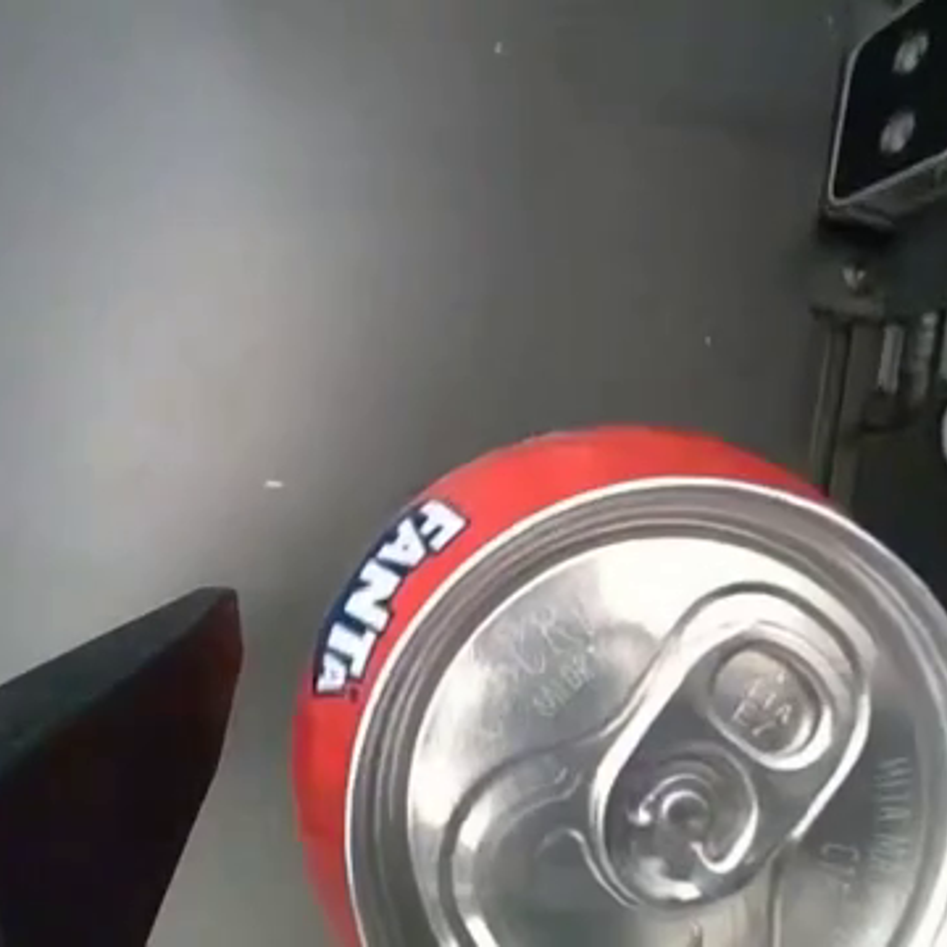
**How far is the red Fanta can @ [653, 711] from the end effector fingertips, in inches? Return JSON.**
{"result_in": 1.7}

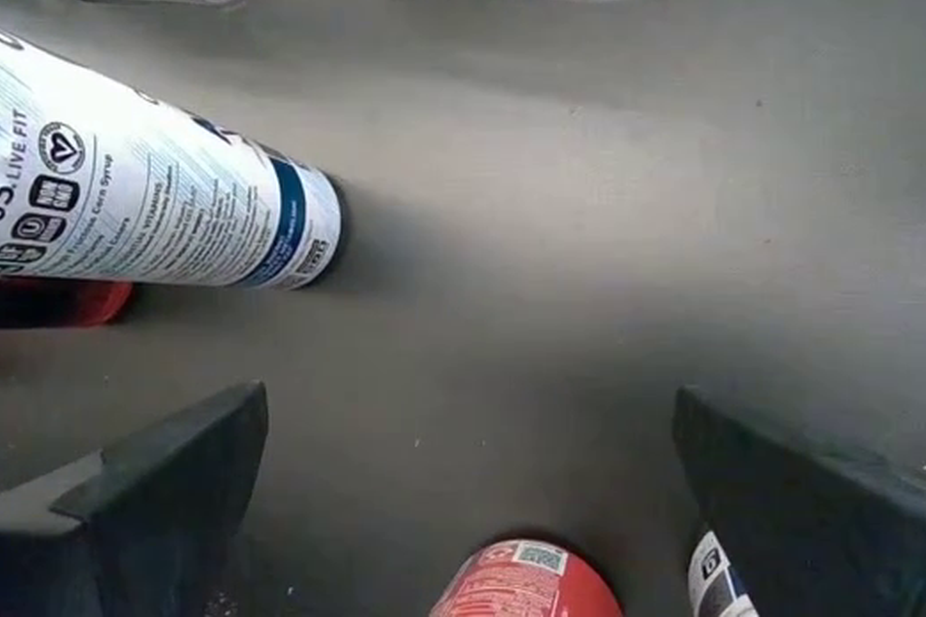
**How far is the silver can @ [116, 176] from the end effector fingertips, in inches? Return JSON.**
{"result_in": 4.0}

